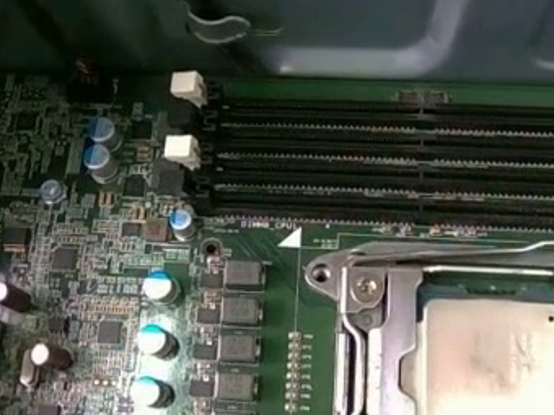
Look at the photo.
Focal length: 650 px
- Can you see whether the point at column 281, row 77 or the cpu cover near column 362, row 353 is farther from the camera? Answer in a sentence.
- It would be the point at column 281, row 77.
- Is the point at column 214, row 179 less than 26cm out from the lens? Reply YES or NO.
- YES
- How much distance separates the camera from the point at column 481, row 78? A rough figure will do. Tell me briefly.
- About 20cm from the camera.
